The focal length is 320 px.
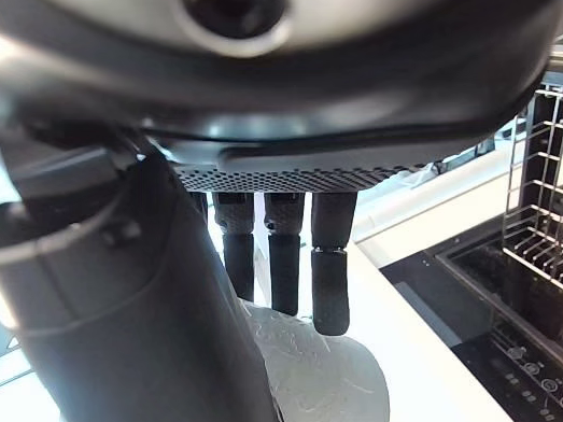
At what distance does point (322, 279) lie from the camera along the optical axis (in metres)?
0.135

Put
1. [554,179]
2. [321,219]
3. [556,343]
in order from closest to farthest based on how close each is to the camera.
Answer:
[321,219] < [556,343] < [554,179]

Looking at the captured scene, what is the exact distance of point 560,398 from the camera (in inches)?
14.04

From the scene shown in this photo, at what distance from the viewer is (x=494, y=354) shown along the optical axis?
418 mm

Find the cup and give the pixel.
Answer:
(326, 396)

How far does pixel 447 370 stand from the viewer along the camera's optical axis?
14.63 inches

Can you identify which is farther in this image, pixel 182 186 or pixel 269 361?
pixel 269 361

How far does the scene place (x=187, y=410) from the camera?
0.200ft

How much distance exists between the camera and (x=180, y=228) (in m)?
0.060

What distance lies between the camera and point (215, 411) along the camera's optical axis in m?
0.065

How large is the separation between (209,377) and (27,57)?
0.063 meters

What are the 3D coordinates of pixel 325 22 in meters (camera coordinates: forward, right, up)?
(0.049, 0.006, 0.027)

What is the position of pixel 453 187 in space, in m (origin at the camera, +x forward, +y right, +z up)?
(0.774, 0.399, 0.051)

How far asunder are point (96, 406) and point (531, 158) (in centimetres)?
60.6

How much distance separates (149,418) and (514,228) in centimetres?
69.2

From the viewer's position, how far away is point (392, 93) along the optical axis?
5.6cm

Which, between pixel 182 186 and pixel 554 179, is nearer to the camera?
pixel 182 186

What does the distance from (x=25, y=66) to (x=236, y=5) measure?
0.032 metres
